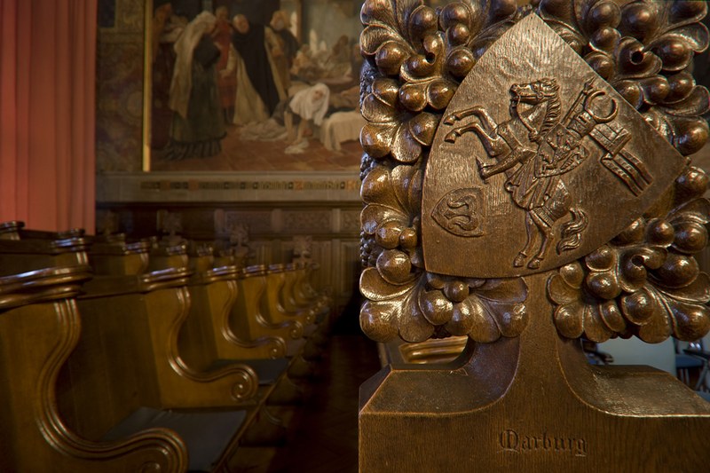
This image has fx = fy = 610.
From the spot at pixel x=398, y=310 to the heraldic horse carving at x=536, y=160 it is 17.4 cm.
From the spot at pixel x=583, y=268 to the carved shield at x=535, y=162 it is 10.0 cm.
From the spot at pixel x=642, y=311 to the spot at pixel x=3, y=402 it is 65.3 cm.
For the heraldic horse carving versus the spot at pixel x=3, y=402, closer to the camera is the heraldic horse carving.
